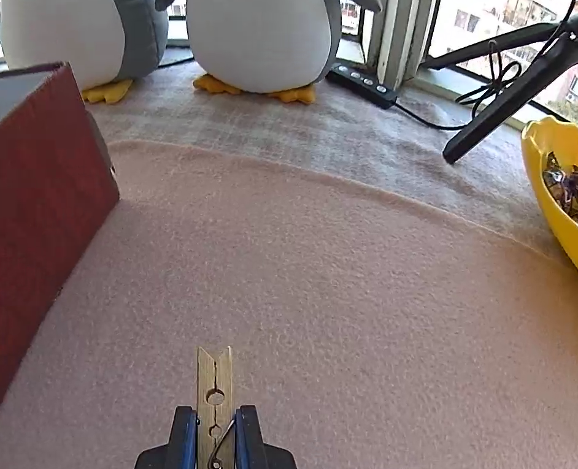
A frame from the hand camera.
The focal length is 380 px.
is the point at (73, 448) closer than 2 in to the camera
No

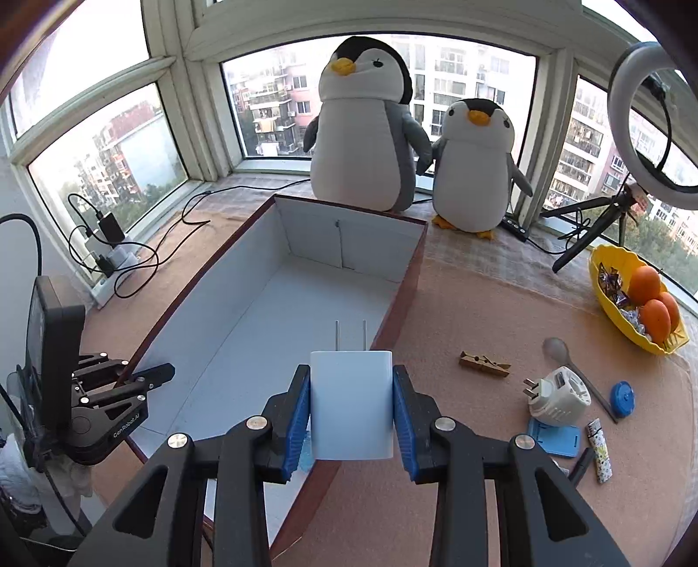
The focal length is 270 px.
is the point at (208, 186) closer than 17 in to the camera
No

